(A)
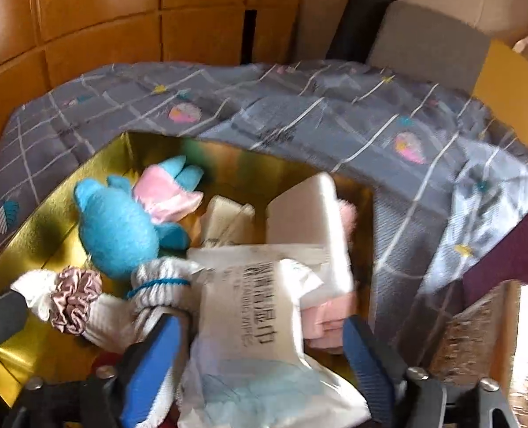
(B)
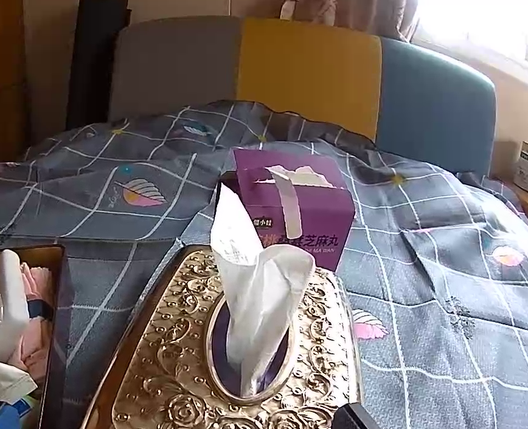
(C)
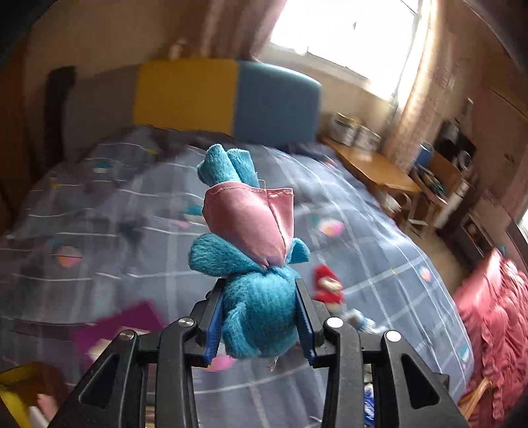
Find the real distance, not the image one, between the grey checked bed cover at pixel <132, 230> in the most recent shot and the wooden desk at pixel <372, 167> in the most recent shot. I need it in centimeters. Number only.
106.3
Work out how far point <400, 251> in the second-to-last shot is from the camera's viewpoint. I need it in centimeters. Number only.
53.4
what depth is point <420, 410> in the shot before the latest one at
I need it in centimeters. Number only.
27.1
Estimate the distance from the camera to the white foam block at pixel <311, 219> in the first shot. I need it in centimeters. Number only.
17.8
